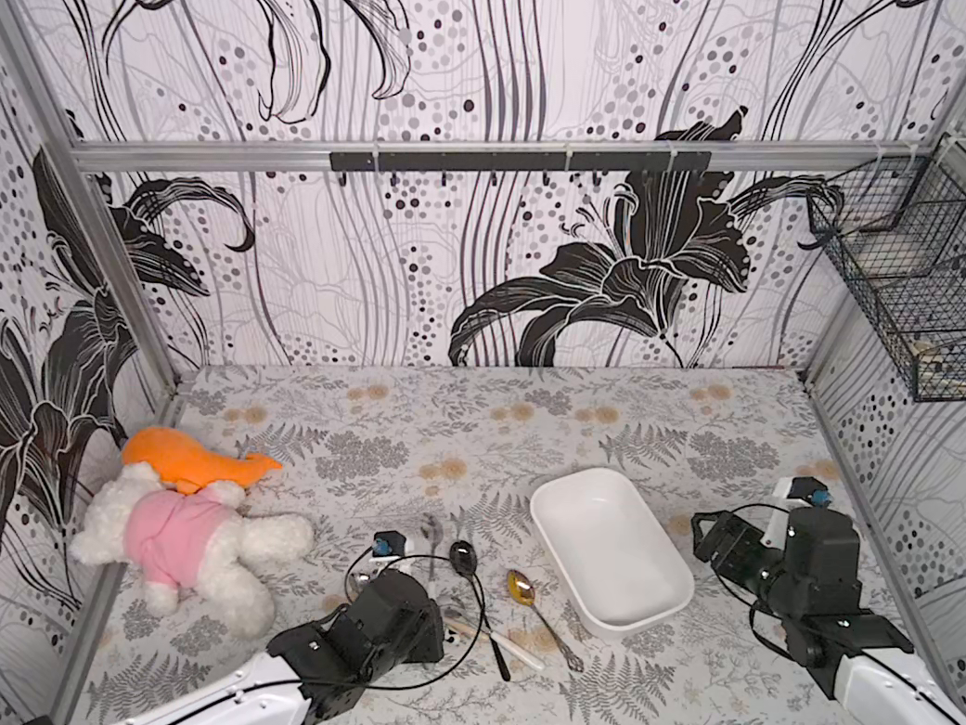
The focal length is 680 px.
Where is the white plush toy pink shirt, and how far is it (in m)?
(174, 514), 0.936 m
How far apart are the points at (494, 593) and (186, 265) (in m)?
0.712
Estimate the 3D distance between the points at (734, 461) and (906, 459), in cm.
24.3
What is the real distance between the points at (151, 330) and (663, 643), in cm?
96.2
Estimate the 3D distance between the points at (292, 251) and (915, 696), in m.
0.967
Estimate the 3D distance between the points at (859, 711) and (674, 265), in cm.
75.1
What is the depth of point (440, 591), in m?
0.968
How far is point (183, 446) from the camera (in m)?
1.039
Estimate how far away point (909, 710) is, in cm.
52.1
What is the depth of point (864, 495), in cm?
112.3
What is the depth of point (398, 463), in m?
1.114
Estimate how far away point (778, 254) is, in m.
1.098
